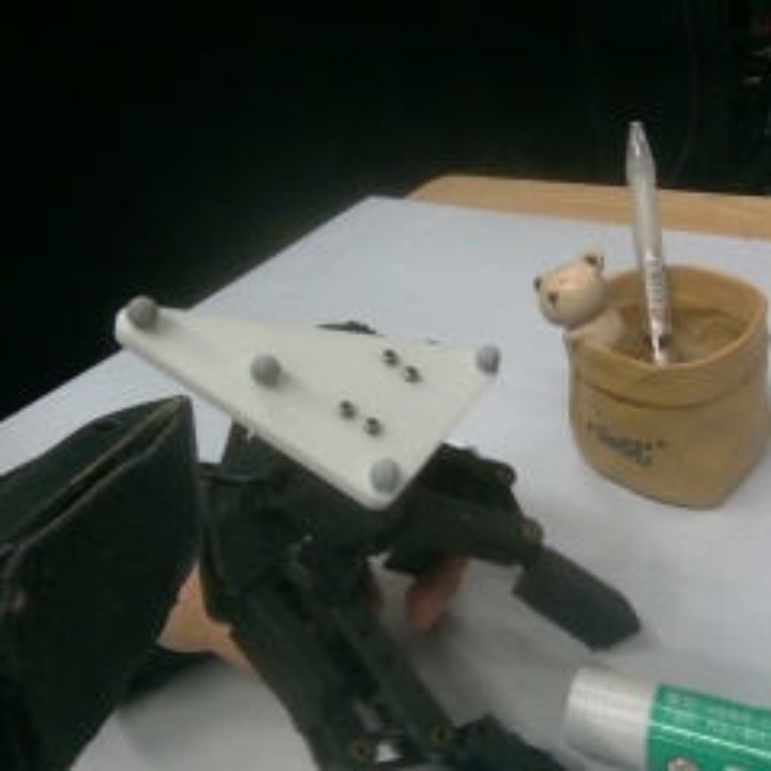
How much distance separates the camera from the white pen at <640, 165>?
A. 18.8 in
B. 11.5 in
B. 11.5 in
